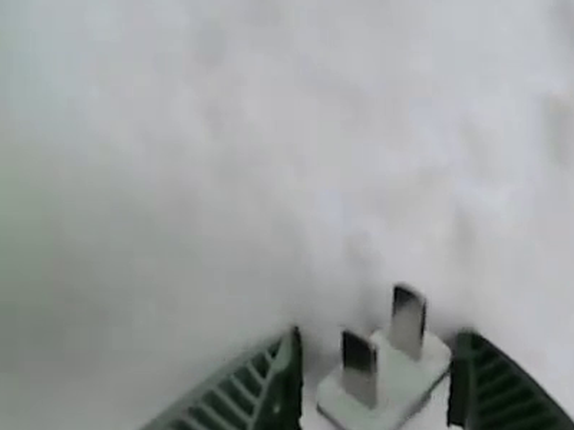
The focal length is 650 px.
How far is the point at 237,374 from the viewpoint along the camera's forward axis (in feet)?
0.369

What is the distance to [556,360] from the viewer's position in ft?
0.447

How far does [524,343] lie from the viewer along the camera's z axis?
0.135 meters

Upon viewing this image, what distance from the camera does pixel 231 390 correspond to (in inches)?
4.30

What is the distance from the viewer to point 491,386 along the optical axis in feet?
0.342
